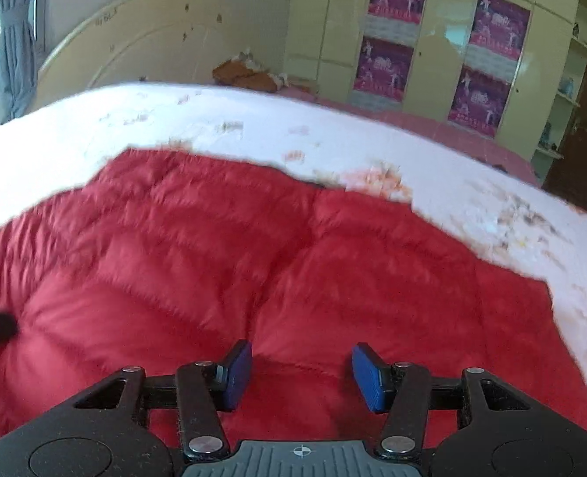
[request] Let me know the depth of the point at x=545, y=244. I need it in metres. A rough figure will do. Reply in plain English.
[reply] The point at x=545, y=244 has a depth from the camera of 0.35m.
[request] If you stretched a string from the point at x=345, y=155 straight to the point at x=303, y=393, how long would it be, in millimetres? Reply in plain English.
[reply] As the crow flies, the point at x=345, y=155 to the point at x=303, y=393 is 369mm.
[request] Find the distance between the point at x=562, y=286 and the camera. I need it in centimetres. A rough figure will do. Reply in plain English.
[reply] The point at x=562, y=286 appears at a camera distance of 29cm.
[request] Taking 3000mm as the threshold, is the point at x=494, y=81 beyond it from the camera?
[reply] No.
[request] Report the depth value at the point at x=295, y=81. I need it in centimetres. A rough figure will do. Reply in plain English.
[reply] From where the picture was taken, the point at x=295, y=81 is about 215cm away.
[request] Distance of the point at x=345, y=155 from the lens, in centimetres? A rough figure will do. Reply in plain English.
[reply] The camera is separated from the point at x=345, y=155 by 44cm.
